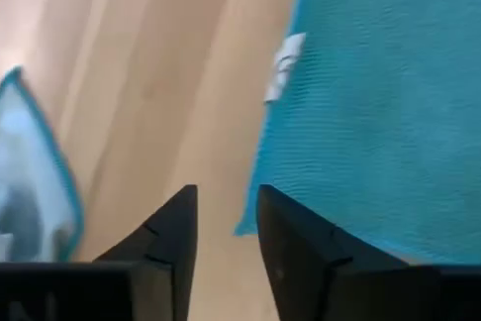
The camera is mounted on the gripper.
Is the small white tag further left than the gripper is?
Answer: nope
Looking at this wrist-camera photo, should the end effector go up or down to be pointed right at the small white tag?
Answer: up
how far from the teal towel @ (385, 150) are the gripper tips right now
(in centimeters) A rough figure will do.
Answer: 7 centimetres
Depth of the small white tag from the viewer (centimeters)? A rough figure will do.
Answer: 14 centimetres
